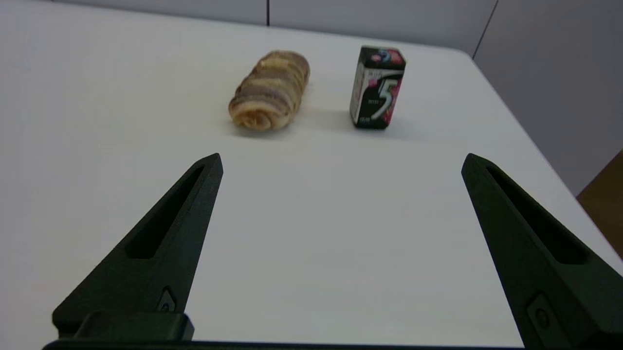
Q: The bread — how wide is it in reality? Reply in plain English.
A: The bread measures 67 millimeters across.
Q: Give the depth of the bread relative to the camera. Reply in plain English.
A: Measured from the camera, the bread is 314 millimeters away.
